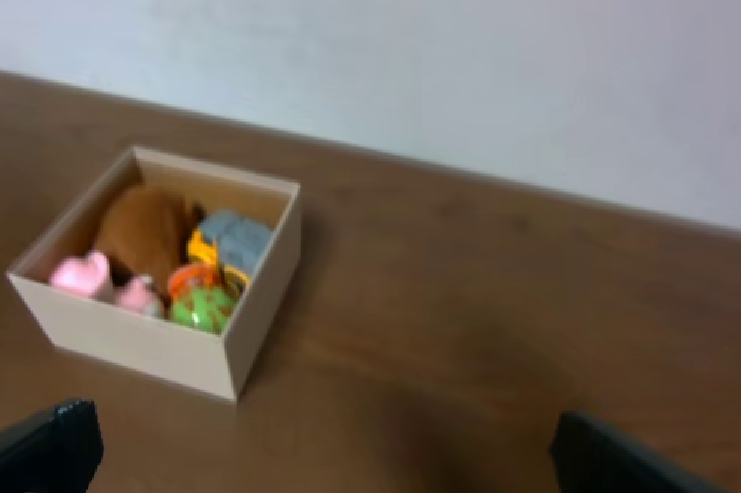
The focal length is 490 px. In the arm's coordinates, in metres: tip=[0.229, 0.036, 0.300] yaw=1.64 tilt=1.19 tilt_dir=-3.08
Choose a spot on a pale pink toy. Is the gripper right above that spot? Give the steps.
Pale pink toy: at (82, 274)
Spot straight below the gripper: below the image
Gap right in the image ≈ -0.205 m
Gap up in the image ≈ 0.238 m
Image right, in the arm's axes = (cos(yaw), sin(yaw)) = (cos(1.64), sin(1.64)) = (-0.069, 0.998)
Image up, in the arm's axes = (-sin(yaw), cos(yaw)) = (-0.998, -0.069)
Move = gap right × image right + gap up × image up = -0.205 × (-0.069, 0.998) + 0.238 × (-0.998, -0.069) = (-0.223, -0.221) m
New position = tip + move = (0.229, 0.036) + (-0.223, -0.221) = (0.006, -0.185) m
Length of the move = √((-0.223)² + (-0.221)²) = 0.314 m
Lined up (within 0.02 m)? 0.314 ≥ 0.02, so no
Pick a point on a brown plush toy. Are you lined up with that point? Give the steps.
Brown plush toy: at (149, 221)
Spot straight below the gripper: below the image
Gap right in the image ≈ -0.164 m
Gap up in the image ≈ 0.306 m
Image right, in the arm's axes = (cos(yaw), sin(yaw)) = (cos(1.64), sin(1.64)) = (-0.069, 0.998)
Image up, in the arm's axes = (-sin(yaw), cos(yaw)) = (-0.998, -0.069)
Move = gap right × image right + gap up × image up = -0.164 × (-0.069, 0.998) + 0.306 × (-0.998, -0.069) = (-0.294, -0.185) m
New position = tip + move = (0.229, 0.036) + (-0.294, -0.185) = (-0.065, -0.149) m
Length of the move = √((-0.294)² + (-0.185)²) = 0.347 m
Lined up (within 0.02 m)? 0.347 ≥ 0.02, so no
